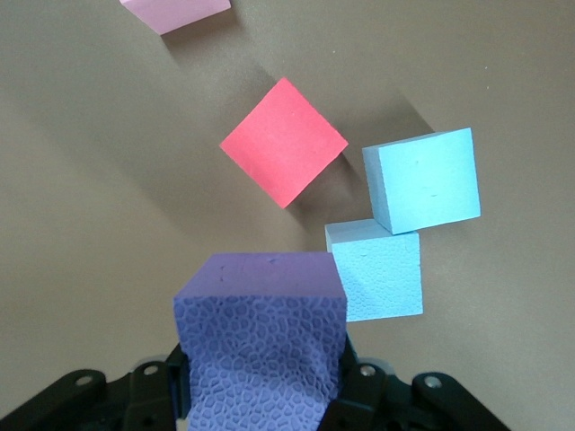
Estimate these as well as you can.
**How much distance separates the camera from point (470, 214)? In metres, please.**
0.233 m

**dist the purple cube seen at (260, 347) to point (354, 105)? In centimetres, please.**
21.5 cm

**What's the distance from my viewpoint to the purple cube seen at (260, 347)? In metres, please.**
0.126 m

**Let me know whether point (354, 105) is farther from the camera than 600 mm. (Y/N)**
N

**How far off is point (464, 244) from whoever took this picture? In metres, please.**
0.298 m

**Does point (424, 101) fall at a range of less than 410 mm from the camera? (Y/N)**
Y

